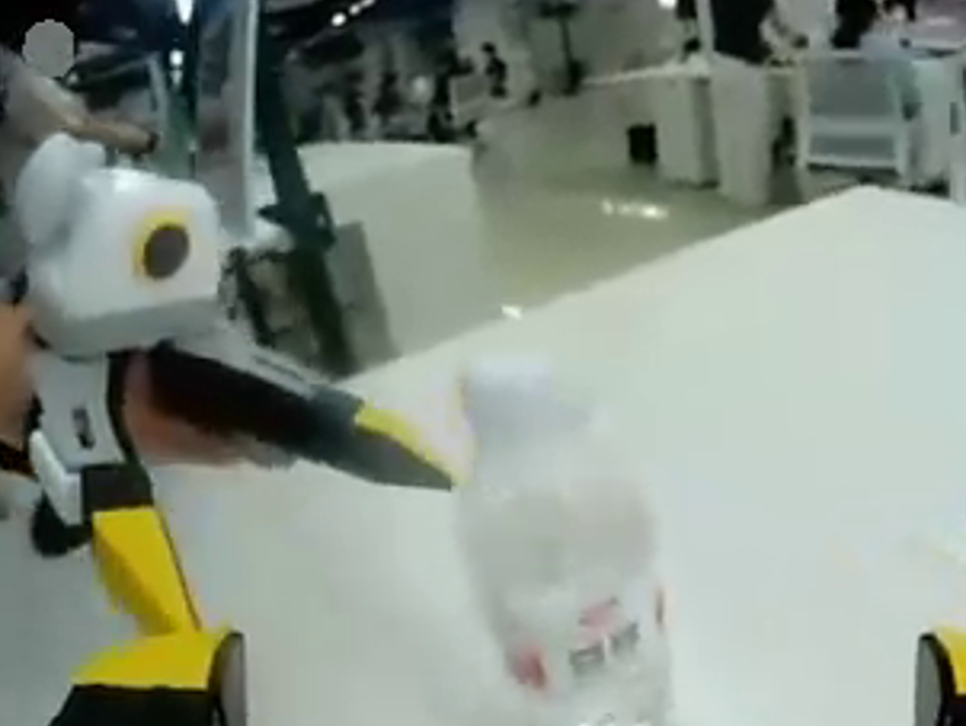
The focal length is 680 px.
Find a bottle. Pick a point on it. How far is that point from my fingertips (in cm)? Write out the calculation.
Where the fingertips would meet: pixel (621, 614), depth ≈ 12.8 cm
Bottle: pixel (551, 516), depth ≈ 17.3 cm
Forward = object depth - fingertip depth = 17.3 - 12.8 = 4.5 cm
Right of the fingertips ≈ -1.5 cm
Down from the fingertips ≈ -0.9 cm
Straight-line distance = √(forward² + right² + down²) = √(4.5² + (-1.5)² + (-0.9)²) = 4.8 cm
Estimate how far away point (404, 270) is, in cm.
196.8
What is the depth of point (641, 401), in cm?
49.2
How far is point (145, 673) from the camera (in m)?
0.08
